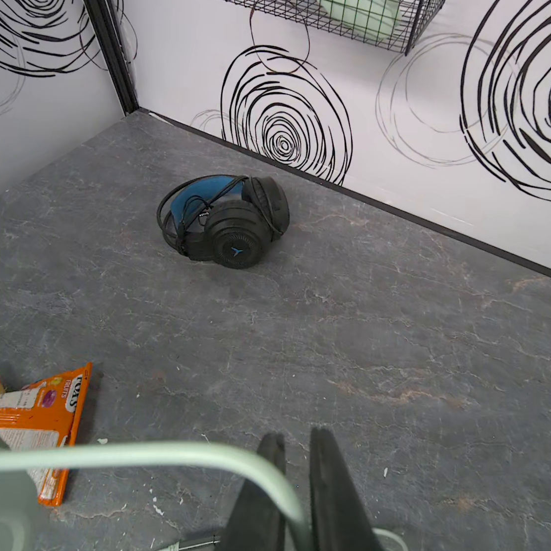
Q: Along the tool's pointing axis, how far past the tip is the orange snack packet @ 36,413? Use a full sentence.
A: The fingertips would draw even with the orange snack packet @ 36,413 after a forward move of 0.188 meters.
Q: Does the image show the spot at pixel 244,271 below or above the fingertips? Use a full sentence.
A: In the image, the spot at pixel 244,271 is above the fingertips.
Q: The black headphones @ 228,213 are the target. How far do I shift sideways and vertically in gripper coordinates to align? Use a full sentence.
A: The in-plane displacement from the gripper axis to the black headphones @ 228,213 amounts to 0.089 meters left and 0.072 meters down.
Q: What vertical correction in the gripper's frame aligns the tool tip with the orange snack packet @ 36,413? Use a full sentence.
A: The TCP, moving up or down in the end effector's frame to center on the orange snack packet @ 36,413, needs to go 0.214 meters down.
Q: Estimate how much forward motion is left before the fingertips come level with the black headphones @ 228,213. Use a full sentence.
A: Projected onto the approach axis, the distance from the fingertips to the black headphones @ 228,213 comes to 0.380 meters.
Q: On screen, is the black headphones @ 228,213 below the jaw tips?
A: No.
